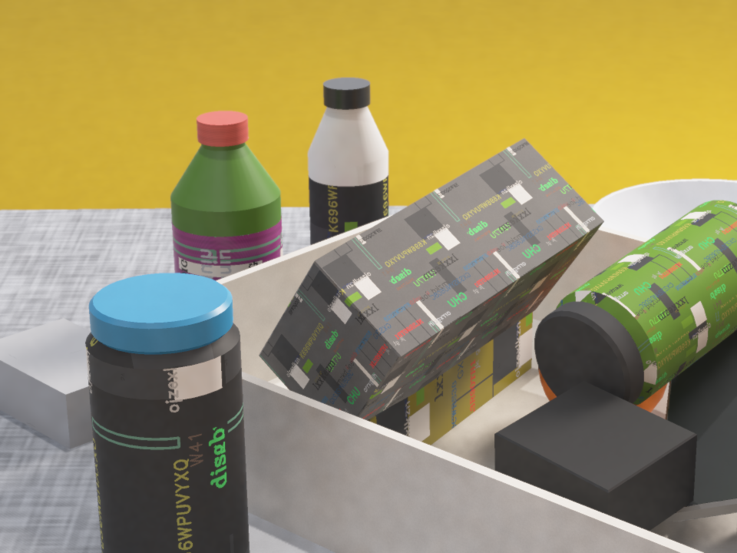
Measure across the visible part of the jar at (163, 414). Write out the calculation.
Actual size ≈ 6.8 cm
Edge pixels: (91, 417), (242, 411)
Size in the image = √((242 - 91)² + (417 - 411)²) = 151 px
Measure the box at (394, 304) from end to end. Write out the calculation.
Actual size ≈ 18.8 cm
Edge pixels: (283, 382), (569, 185)
Size in the image = √((569 - 283)² + (382 - 185)²) = 347 px
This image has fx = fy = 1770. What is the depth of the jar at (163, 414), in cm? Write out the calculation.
Depth = focal length × actual size / size in the image = 1770 × 6.8 / 151 = 79.7 cm
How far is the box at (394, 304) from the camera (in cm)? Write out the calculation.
Depth = focal length × actual size / size in the image = 1770 × 18.8 / 347 = 95.9 cm
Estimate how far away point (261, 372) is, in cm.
104.8
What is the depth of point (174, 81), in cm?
415.5
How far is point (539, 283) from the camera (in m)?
0.95
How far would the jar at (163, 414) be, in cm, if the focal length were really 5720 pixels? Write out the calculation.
Depth = focal length × actual size / size in the image = 5720 × 6.8 / 151 = 257.6 cm
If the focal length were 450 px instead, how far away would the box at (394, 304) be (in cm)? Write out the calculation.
Depth = focal length × actual size / size in the image = 450 × 18.8 / 347 = 24.4 cm
